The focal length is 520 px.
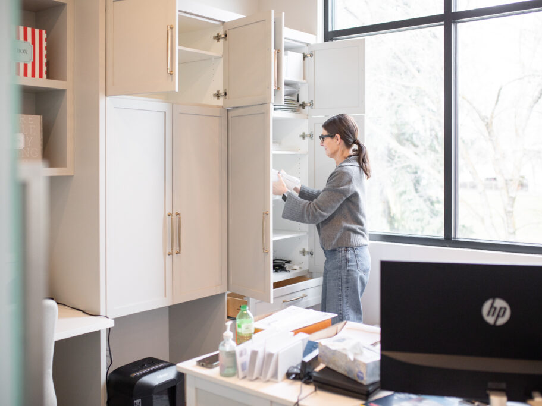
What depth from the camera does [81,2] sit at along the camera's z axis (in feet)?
8.84

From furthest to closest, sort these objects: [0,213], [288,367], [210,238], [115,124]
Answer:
[210,238] > [115,124] > [288,367] > [0,213]

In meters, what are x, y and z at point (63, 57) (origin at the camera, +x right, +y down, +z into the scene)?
(-1.08, -0.76, 2.74)

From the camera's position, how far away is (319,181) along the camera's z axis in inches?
152

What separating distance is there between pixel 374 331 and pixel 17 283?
1670 millimetres

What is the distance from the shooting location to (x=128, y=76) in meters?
2.54

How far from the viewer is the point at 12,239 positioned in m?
0.66

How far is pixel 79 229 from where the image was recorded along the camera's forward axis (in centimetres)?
275

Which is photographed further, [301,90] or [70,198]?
[301,90]

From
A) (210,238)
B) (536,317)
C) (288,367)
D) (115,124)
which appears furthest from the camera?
(210,238)

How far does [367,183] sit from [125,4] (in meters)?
2.22

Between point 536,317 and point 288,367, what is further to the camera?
point 288,367

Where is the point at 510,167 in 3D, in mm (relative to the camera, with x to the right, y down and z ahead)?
(1553, -228, 3379)

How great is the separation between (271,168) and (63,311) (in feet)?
4.41

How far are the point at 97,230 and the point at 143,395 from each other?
846mm

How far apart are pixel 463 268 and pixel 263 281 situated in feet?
6.07

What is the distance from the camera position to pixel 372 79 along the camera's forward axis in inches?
156

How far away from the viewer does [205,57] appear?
3.21 m

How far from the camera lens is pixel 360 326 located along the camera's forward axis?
7.13 feet

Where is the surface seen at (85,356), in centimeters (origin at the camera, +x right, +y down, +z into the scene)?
(-96, 80, 271)

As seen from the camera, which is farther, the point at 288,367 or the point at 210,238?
the point at 210,238

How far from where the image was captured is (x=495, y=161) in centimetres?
343

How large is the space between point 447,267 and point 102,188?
1.85 meters
